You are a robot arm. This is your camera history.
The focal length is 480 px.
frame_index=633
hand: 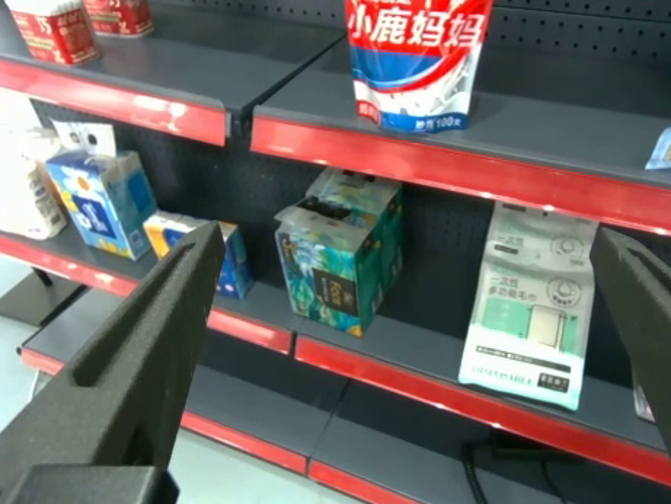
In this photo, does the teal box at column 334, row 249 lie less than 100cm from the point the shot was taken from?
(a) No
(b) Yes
b
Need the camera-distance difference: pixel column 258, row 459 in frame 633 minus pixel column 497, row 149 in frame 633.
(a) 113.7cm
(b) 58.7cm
b
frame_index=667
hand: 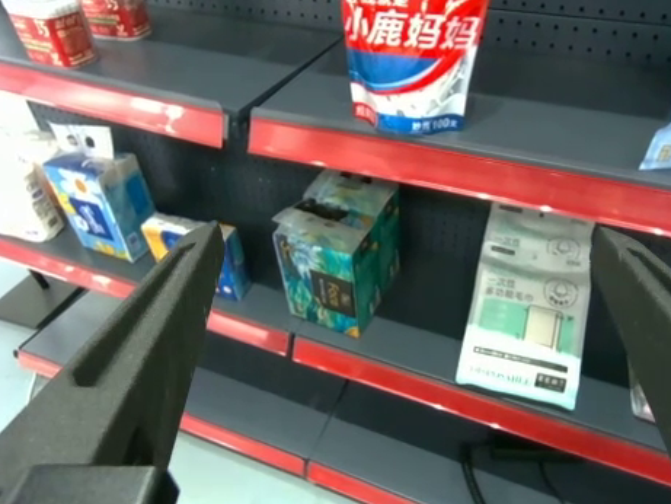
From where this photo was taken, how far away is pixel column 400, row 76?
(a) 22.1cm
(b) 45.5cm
b
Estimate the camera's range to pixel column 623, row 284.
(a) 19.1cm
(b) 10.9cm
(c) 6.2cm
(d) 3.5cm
b
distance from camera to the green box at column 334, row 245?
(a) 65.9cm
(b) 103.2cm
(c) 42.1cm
a
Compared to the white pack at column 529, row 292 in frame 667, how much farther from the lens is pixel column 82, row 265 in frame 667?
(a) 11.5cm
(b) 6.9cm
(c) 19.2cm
c
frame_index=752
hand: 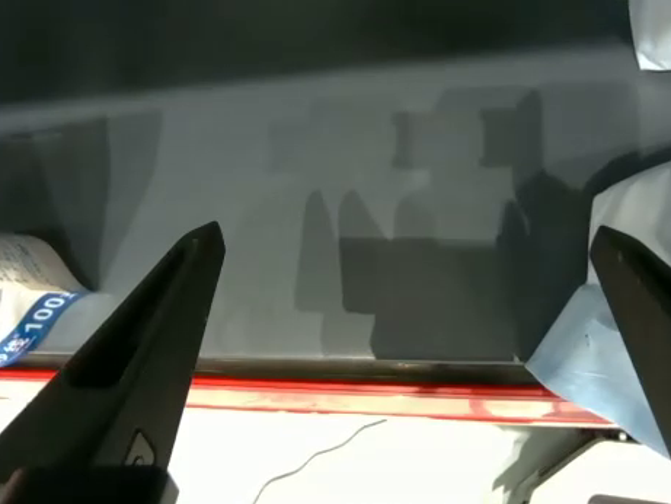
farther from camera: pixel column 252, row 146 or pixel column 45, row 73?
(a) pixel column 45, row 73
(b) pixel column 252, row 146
a
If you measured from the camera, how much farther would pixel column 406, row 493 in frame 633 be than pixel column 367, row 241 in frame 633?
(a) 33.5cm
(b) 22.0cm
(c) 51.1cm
b
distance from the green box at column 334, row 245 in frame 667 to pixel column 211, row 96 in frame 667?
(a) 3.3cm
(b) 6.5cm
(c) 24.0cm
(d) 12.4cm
c
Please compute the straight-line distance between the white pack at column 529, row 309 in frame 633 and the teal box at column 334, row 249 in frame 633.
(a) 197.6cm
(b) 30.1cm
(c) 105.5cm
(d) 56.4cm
b
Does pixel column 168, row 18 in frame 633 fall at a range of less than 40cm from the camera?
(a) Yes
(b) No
b
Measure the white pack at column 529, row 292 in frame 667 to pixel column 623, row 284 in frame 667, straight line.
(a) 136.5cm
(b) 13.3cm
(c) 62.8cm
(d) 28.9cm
c
